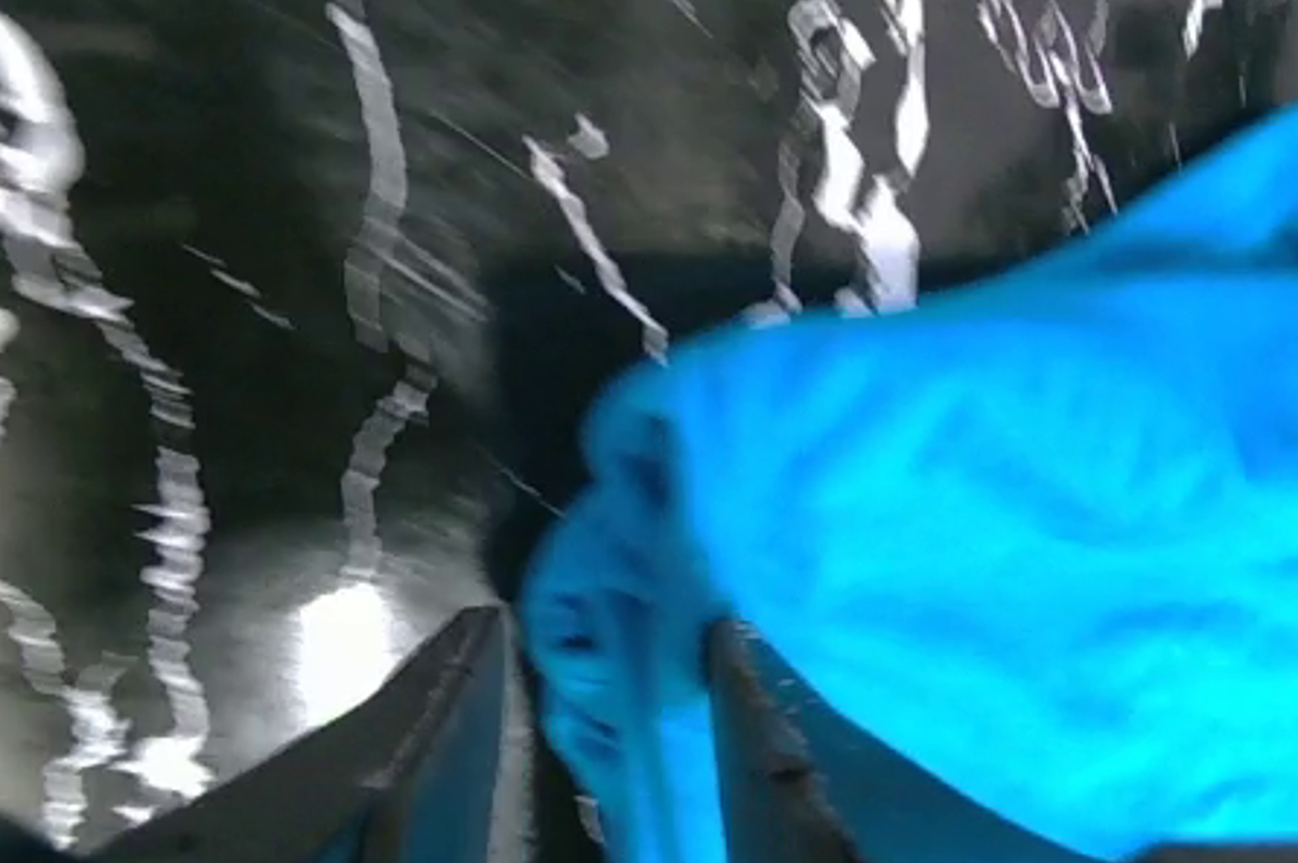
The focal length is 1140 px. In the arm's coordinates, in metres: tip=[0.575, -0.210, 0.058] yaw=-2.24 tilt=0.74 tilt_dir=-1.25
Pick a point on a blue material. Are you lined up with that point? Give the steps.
Blue material: at (1150, 532)
Where the gripper would land if lowered straight down: (552, 596)
Offset right in the picture ≈ 0.095 m
Offset up in the picture ≈ 0.004 m
Picture right, in the arm's axes = (cos(yaw), sin(yaw)) = (cos(-2.24), sin(-2.24)) = (-0.620, -0.784)
Picture up, in the arm's axes = (-sin(yaw), cos(yaw)) = (0.784, -0.620)
Move = offset right * picture right + offset up * picture up = 0.095 * (-0.620, -0.784) + 0.004 * (0.784, -0.620) = (-0.056, -0.077) m
New position = tip + move = (0.575, -0.210) + (-0.056, -0.077) = (0.519, -0.287) m
Distance to move = sqrt((-0.056)^2 + (-0.077)^2) = 0.095 m
Lined up (within 0.02 m)? 0.095 >= 0.02, so no
